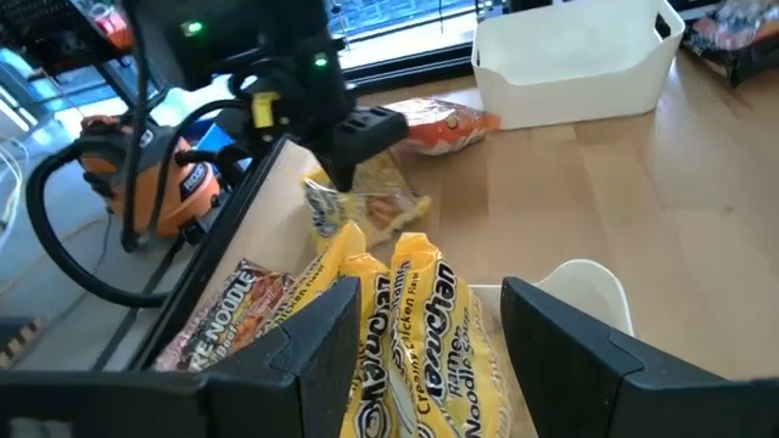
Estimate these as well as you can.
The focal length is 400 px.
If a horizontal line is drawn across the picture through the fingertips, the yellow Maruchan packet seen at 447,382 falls below it.
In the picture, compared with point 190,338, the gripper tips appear higher.
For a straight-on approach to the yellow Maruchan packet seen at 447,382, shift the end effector 0.014 meters right and 0.073 meters down.
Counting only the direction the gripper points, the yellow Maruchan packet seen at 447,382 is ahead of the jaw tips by 0.046 meters.
